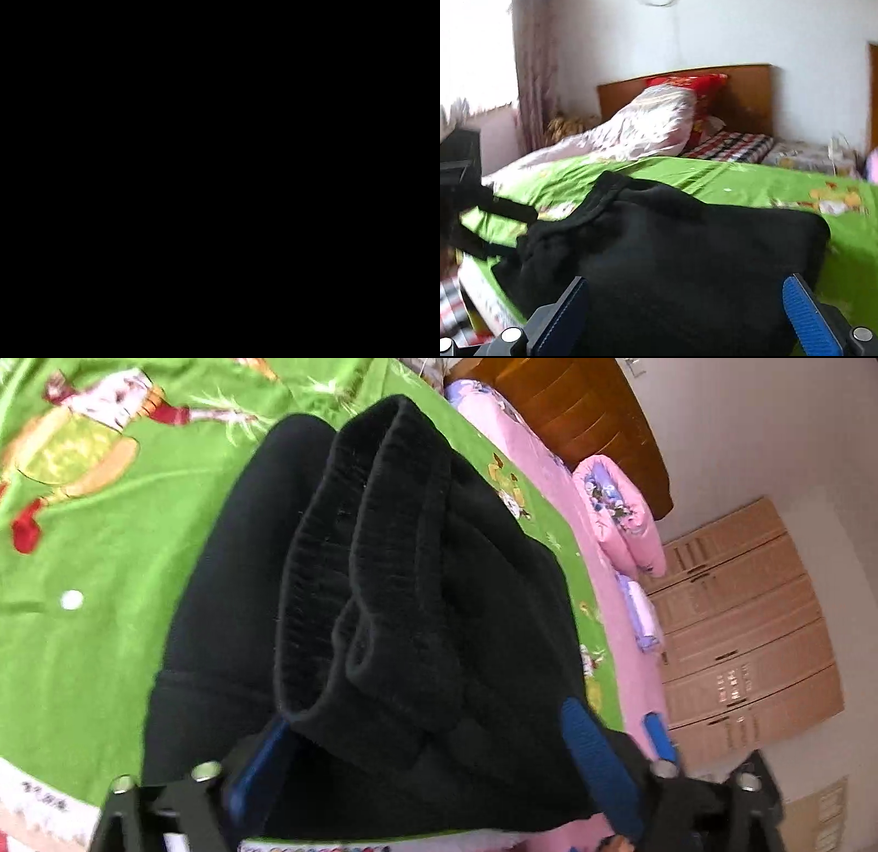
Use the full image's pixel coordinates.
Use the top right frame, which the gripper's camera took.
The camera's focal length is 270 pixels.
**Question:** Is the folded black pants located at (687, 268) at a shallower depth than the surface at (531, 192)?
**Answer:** Yes

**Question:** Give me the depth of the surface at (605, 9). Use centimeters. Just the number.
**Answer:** 196.8

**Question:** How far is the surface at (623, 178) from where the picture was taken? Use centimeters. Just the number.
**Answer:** 34.5

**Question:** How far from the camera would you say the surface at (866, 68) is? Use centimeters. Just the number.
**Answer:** 110.9

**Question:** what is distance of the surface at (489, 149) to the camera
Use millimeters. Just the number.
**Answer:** 1986

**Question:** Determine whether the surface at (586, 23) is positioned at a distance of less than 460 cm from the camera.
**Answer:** Yes

